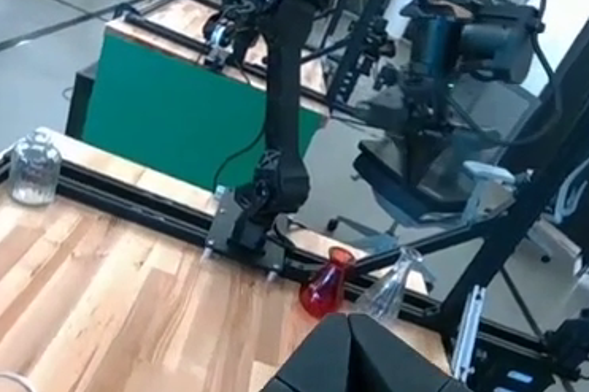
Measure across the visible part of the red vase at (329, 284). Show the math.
True size ≈ 11.0 cm
Endpoints: (309, 313), (352, 254)
Size in the image = √((352 - 309)² + (313 - 254)²) = 73 px
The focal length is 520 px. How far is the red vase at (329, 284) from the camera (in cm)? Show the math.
Depth = focal length · true size / size in the image = 520 · 11.0 / 73 = 78.4 cm
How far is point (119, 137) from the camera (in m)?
1.771
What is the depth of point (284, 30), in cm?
70.7
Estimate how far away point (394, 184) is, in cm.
242.7
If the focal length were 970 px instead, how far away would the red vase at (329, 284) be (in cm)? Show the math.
Depth = focal length · true size / size in the image = 970 · 11.0 / 73 = 146.2 cm
